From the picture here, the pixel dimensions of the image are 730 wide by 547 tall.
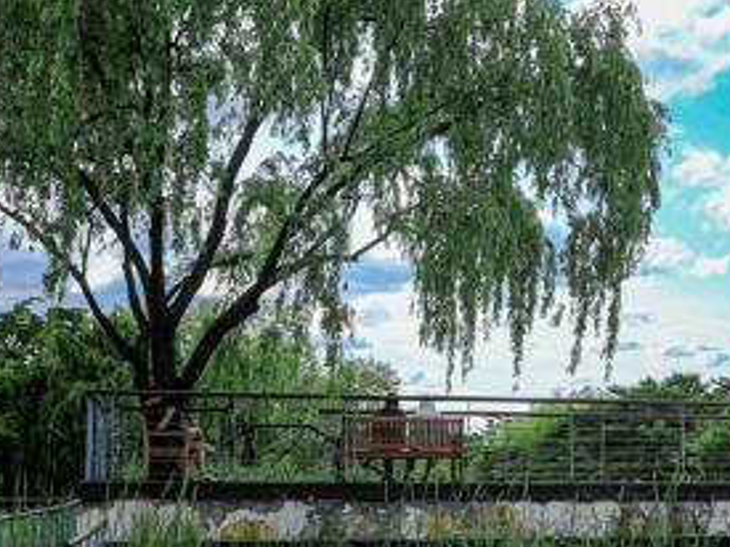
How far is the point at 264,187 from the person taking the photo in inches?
712

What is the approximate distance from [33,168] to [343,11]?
4065 mm

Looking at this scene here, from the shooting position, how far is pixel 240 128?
58.1 ft

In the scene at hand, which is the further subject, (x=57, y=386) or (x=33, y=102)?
(x=57, y=386)

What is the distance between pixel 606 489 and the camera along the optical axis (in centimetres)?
1433

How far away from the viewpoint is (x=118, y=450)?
1538 cm

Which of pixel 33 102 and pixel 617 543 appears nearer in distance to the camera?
pixel 617 543

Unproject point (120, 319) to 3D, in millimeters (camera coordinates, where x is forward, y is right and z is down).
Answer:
(21234, -3577, 723)

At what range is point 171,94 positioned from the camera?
16.1 meters

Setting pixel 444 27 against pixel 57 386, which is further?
pixel 57 386

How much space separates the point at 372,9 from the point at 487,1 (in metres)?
1.40

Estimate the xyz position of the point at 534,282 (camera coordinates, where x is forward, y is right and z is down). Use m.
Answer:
(17.38, 2.17, 0.11)

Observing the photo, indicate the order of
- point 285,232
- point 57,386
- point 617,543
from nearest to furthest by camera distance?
1. point 617,543
2. point 285,232
3. point 57,386

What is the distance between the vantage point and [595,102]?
17.6m

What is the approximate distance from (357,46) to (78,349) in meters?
9.88

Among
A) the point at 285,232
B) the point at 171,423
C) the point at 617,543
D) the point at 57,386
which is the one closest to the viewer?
the point at 617,543

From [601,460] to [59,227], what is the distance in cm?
715

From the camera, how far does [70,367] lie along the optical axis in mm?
25014

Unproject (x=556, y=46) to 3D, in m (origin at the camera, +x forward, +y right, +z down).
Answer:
(17.02, 2.38, -2.82)

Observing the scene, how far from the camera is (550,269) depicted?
17.6 meters

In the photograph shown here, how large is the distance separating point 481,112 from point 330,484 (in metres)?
5.72

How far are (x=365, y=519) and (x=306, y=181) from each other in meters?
6.18

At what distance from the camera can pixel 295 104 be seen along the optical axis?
1584cm
